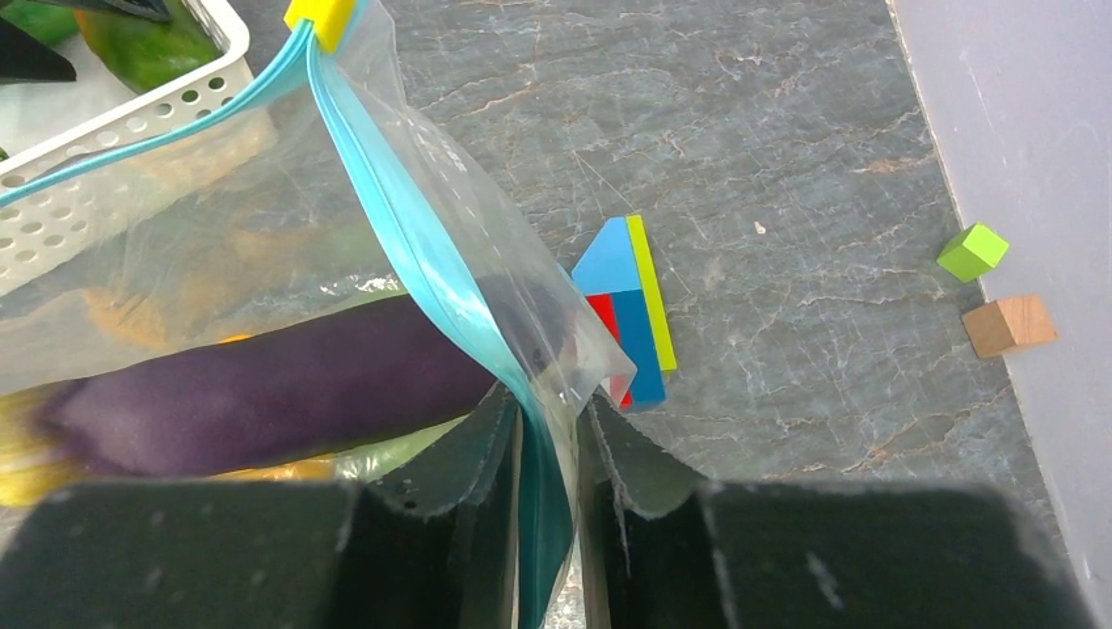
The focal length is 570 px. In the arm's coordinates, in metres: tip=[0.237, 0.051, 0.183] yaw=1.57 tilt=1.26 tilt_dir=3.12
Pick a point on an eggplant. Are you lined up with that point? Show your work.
Eggplant: at (357, 376)
Going straight down, the gripper lands at: (547, 380)
Error right in the picture ≈ -0.062 m
Error up in the picture ≈ 0.012 m
Picture right, in the arm's axes = (cos(yaw), sin(yaw)) = (cos(1.57), sin(1.57)) = (0.001, 1.000)
Picture up, in the arm's axes = (-sin(yaw), cos(yaw)) = (-1.000, 0.001)
Move = error right * picture right + error up * picture up = -0.062 * (0.001, 1.000) + 0.012 * (-1.000, 0.001) = (-0.012, -0.062) m
Goal = tip + move = (0.237, 0.051) + (-0.012, -0.062) = (0.225, -0.011) m
Distance to move = sqrt((-0.012)^2 + (-0.062)^2) = 0.063 m
Lined up (within 0.02 m)? 0.063 >= 0.02, so no
